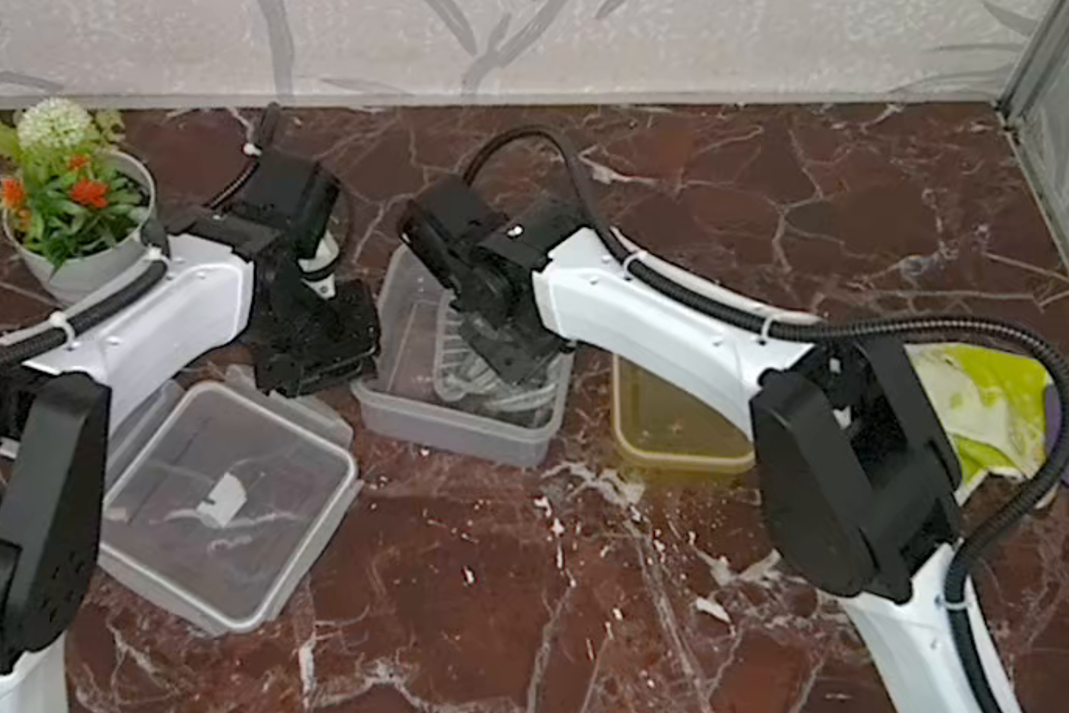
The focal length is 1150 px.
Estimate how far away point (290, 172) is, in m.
0.80
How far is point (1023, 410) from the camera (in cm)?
96.9
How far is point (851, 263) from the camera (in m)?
1.11
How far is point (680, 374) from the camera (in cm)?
65.1
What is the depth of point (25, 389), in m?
0.54
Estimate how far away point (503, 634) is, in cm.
88.1
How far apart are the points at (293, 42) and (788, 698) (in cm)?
76.8
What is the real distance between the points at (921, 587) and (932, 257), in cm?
57.7
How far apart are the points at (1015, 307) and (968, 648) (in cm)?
55.1
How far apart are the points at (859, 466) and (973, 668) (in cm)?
14.7
